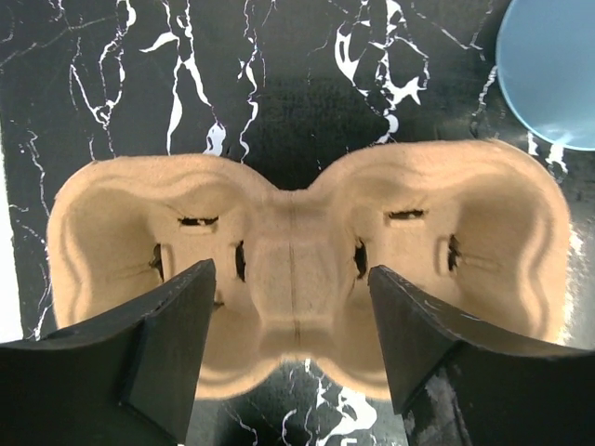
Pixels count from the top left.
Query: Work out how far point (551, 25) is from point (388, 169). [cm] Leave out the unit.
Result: 13.5
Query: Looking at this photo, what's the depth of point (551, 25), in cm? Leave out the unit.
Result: 18.7
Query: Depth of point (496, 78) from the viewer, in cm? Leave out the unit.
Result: 19.5
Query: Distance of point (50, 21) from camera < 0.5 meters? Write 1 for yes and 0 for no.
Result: 1
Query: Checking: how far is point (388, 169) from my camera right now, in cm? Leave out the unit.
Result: 14.2
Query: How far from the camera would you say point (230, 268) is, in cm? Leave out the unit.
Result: 19.1
